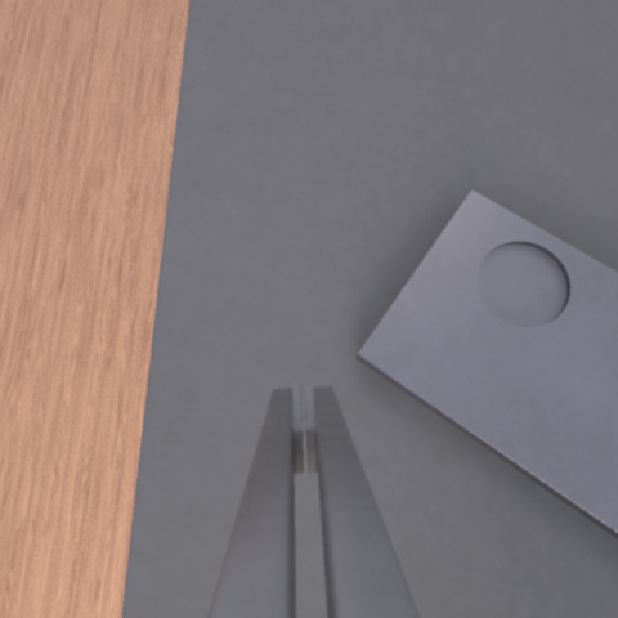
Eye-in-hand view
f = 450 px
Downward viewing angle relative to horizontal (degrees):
76
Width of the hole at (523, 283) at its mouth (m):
0.04
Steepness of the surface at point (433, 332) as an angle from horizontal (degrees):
0
